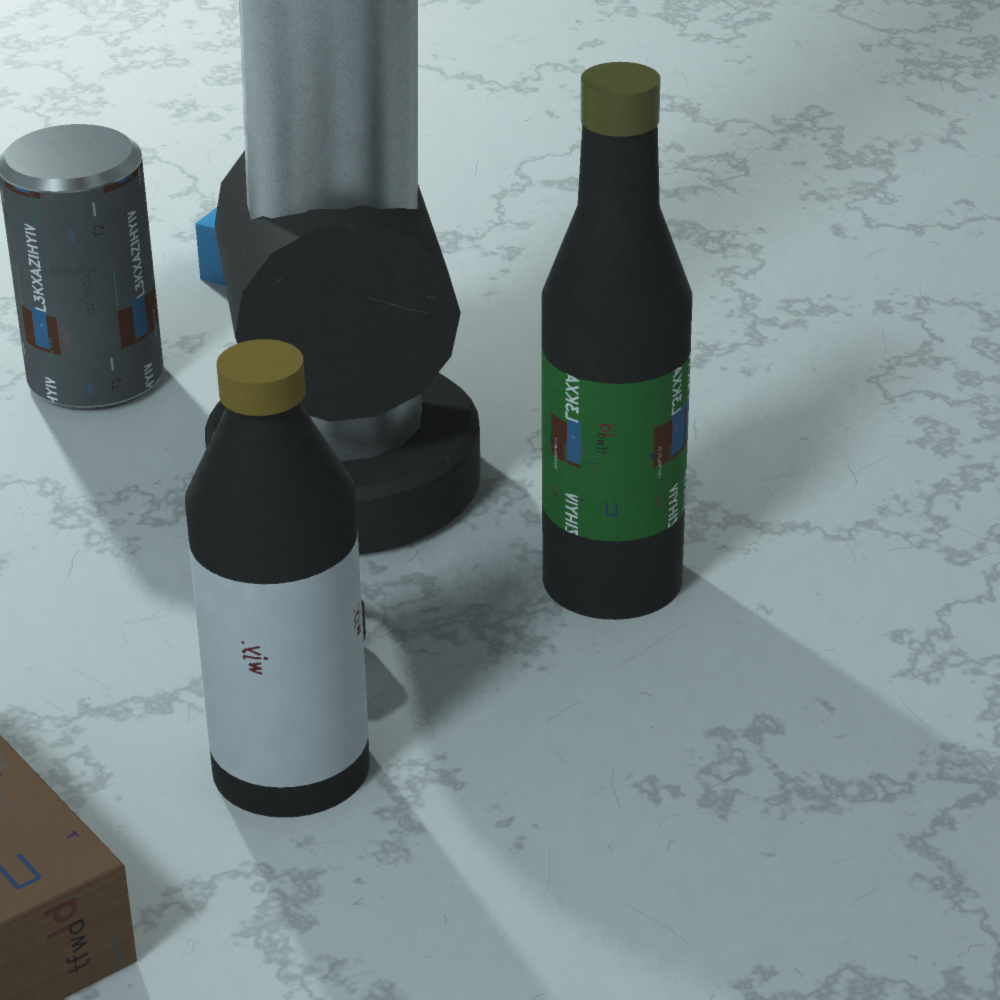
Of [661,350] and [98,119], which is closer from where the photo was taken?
[661,350]

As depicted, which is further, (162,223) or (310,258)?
(162,223)

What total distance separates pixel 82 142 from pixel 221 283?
156 mm

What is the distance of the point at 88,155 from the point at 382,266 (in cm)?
19.6

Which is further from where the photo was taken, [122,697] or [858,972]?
[122,697]

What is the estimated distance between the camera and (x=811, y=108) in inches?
56.72

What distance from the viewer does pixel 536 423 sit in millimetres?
1154

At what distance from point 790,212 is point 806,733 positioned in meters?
0.446

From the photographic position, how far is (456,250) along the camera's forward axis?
1299mm

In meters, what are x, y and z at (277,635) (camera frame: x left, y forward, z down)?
(0.079, 0.876, 0.048)

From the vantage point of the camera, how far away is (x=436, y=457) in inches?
41.98

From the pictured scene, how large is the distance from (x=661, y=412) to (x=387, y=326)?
0.123 m

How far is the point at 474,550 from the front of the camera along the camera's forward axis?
106.8 centimetres

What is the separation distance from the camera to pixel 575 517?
3.289ft

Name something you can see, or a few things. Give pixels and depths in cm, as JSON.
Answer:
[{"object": "bottle", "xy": [277, 595], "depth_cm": 86.6}]

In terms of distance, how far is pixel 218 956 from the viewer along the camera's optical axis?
86.3cm

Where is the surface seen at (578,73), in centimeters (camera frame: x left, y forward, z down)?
(-4.8, 148.6, -25.8)

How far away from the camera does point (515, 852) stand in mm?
906
